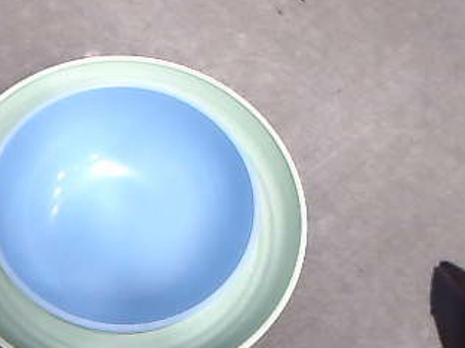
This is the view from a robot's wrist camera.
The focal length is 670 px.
Please tell me the depth of the blue bowl as seen from the camera.
=> 391 millimeters or so.
Could you tell me the width of the blue bowl?
=> Somewhere near 138 millimeters.
